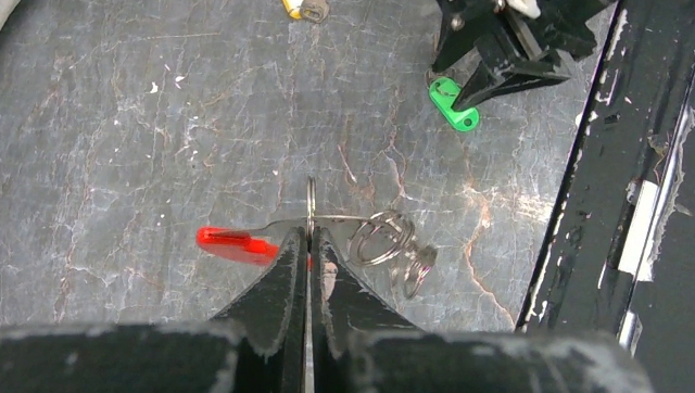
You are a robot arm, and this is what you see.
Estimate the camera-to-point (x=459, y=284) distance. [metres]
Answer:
0.36 m
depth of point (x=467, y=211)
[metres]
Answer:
0.37 m
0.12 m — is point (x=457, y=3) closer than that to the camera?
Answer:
no
